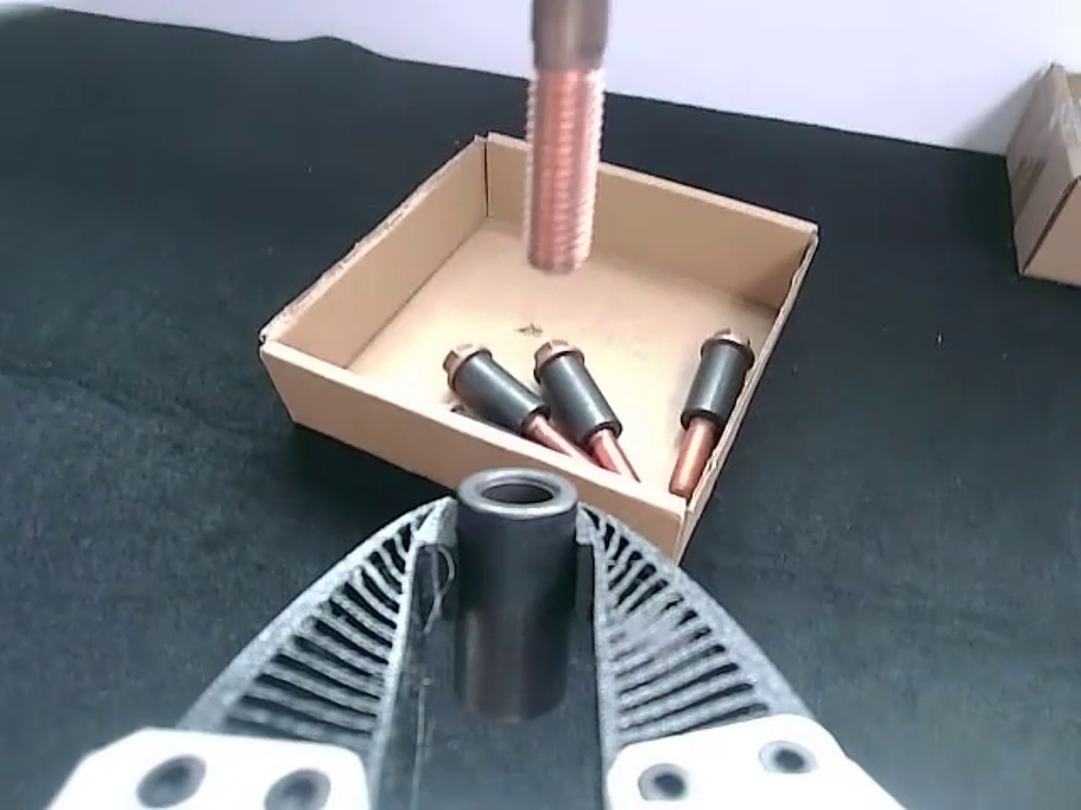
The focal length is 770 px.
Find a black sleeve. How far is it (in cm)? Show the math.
Position in the image: (516, 610)
Edges: (517, 469), (517, 719)
Span in the image = 719 - 469 = 250 px
True span ≈ 4.1 cm
Distance from the camera = focal length * true span / span in the image = 770 * 4.1 / 250 = 12.6 cm
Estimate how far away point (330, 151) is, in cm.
42.5
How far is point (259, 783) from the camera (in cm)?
7.1
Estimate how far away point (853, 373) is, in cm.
31.6
